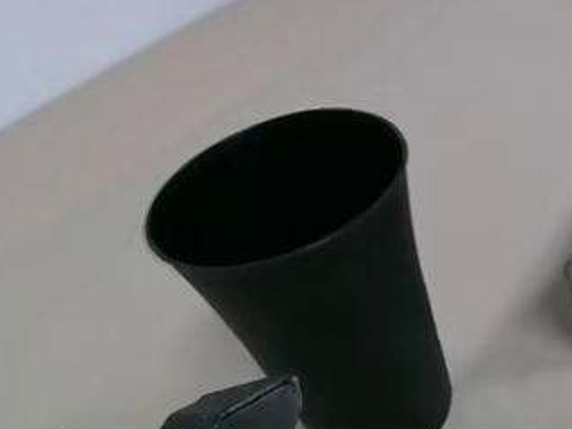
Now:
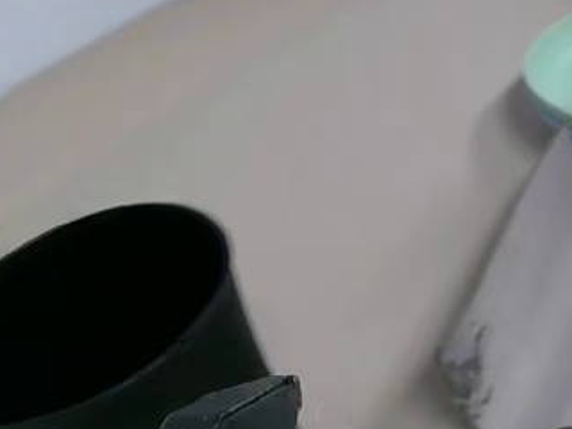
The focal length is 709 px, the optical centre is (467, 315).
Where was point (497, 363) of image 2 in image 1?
out of view
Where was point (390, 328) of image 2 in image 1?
[514, 255]
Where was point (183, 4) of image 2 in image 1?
out of view
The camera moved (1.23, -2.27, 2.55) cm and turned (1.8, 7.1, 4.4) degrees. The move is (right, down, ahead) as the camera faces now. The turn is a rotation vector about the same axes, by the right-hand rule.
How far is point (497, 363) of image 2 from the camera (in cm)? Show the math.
Match in image 1: out of view, so can't triangulate
Depth by eye: about 25.0 cm
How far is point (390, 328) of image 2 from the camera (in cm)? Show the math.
Match in image 1: (514, 255)
Lens distortion: small
Corrected for the turn = (514, 255) rotated by (-1.8, -7.1, -4.4) degrees = (422, 277)
Disparity in y = 277 - 328 = -51 px
Pixels from centre = 277 - 315 = -38 px
Depth = (focal length * move down - pixels from centre * move ahead) / disparity = (709 * (-2.27) - (-38) * 2.55) / (-51) = (-1609.43 - (-96.9)) / (-51) = -1512.53 / (-51) = 29.7 cm
